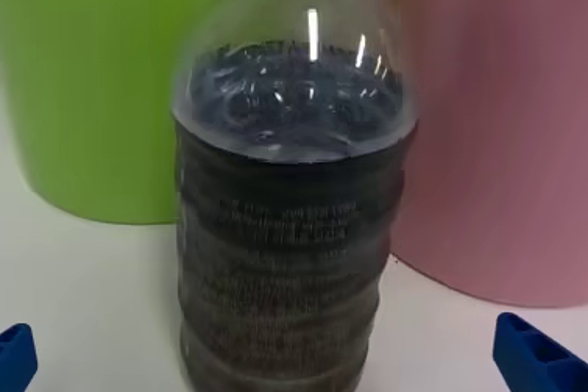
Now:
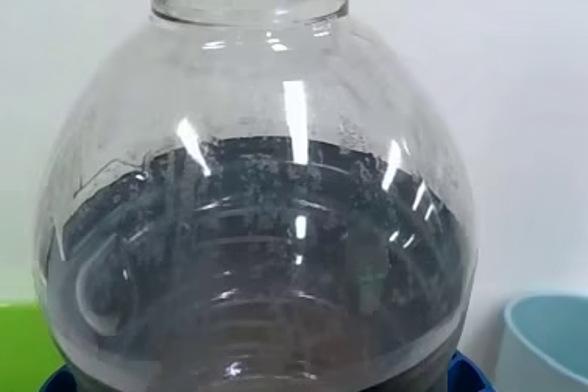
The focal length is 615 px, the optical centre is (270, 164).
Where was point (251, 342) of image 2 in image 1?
moved
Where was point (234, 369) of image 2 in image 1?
moved
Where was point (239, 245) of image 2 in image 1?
moved
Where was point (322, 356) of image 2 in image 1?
moved
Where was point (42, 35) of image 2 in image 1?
out of view
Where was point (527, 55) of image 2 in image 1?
out of view
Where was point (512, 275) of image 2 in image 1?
out of view
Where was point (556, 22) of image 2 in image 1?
out of view
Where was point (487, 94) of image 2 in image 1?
out of view
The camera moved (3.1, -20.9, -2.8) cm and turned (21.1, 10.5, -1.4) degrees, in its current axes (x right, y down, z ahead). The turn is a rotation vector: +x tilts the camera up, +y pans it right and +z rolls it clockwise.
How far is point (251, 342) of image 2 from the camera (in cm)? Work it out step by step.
In image 1: it moved, so can't triangulate
Depth by eye ~ 8.0 cm
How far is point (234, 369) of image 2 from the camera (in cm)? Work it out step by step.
In image 1: it moved, so can't triangulate
Depth by eye ~ 8.0 cm
